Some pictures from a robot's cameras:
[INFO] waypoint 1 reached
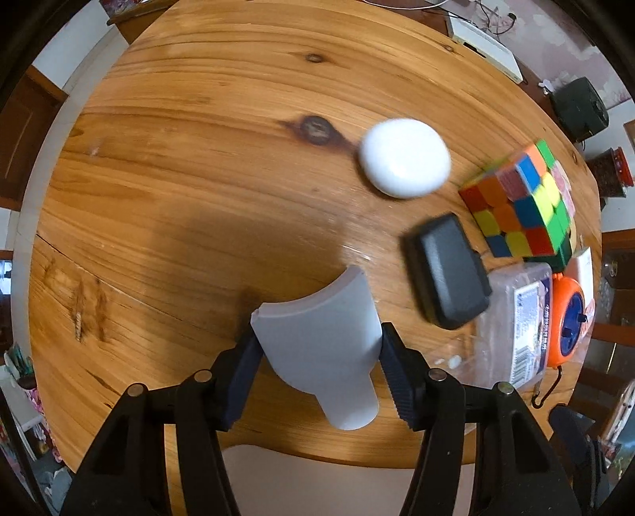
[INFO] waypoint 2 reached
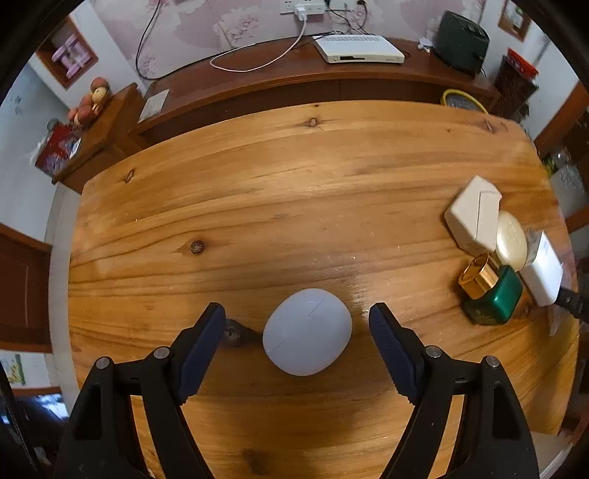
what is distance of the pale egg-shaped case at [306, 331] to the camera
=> In camera coordinates, the pale egg-shaped case at [306, 331] has a depth of 118 millimeters.
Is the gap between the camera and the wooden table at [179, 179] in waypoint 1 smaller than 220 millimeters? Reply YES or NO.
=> YES
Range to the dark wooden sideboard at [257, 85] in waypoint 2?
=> In camera coordinates, the dark wooden sideboard at [257, 85] in waypoint 2 has a depth of 623 millimeters.
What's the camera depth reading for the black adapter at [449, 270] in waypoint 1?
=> The black adapter at [449, 270] in waypoint 1 appears at a camera distance of 112 millimeters.
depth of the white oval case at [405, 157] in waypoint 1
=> In camera coordinates, the white oval case at [405, 157] in waypoint 1 has a depth of 109 millimeters.
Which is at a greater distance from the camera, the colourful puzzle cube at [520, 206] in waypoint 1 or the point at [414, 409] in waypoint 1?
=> Of the two, the colourful puzzle cube at [520, 206] in waypoint 1 and the point at [414, 409] in waypoint 1, the farther is the colourful puzzle cube at [520, 206] in waypoint 1.
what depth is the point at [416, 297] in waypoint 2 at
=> The distance from the camera to the point at [416, 297] in waypoint 2 is 136 millimeters.
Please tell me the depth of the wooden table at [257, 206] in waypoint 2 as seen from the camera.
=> Seen from the camera, the wooden table at [257, 206] in waypoint 2 lies at a depth of 165 millimeters.
